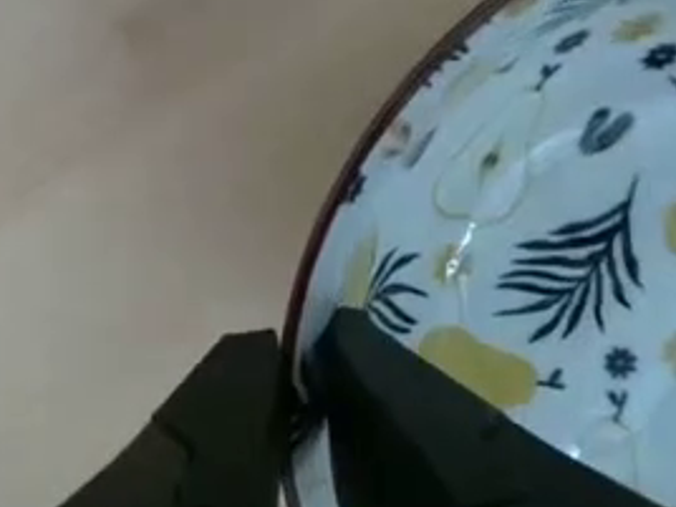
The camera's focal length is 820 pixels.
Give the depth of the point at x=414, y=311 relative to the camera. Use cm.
11.8

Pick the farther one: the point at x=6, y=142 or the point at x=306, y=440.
point at x=6, y=142

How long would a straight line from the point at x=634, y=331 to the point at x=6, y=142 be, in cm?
10.5

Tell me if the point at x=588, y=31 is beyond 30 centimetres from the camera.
no

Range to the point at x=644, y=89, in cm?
12.2

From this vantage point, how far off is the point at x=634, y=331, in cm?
13.5

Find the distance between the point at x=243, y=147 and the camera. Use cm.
13.9

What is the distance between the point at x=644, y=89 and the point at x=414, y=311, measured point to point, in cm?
4.5

